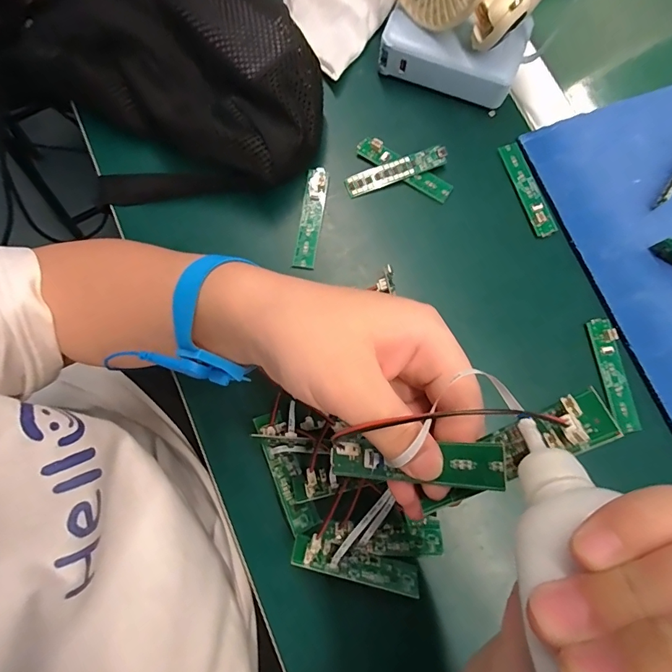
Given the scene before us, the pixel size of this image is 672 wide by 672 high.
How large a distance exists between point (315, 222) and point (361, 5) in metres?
0.201

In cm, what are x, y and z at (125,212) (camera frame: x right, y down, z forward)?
(-17.6, -10.3, 34.2)

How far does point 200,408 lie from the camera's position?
0.308 m

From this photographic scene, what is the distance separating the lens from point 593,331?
0.312 metres

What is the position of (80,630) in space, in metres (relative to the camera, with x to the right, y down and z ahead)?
(-0.121, 0.140, 0.194)

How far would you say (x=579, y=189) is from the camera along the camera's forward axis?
0.333 meters

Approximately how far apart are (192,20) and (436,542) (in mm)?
414

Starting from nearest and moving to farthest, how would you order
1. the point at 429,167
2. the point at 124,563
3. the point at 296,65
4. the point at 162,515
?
the point at 124,563
the point at 162,515
the point at 296,65
the point at 429,167

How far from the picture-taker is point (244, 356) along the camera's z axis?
227 mm

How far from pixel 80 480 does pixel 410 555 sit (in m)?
0.207

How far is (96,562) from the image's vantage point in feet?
0.688

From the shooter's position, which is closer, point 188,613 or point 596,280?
point 188,613

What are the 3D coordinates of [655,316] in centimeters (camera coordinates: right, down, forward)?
(24.4, -1.5, 31.3)

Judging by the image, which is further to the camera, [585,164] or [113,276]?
[585,164]

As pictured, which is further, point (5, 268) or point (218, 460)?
point (218, 460)

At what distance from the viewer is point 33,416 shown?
19.3cm

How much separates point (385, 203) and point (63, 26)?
0.901 ft

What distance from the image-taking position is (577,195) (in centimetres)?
33.2

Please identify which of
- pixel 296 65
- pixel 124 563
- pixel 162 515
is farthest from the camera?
pixel 296 65

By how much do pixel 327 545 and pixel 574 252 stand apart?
0.288m

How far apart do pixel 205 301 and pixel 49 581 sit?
0.468 feet

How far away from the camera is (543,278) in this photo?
0.326 meters

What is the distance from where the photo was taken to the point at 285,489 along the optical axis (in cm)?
28.5
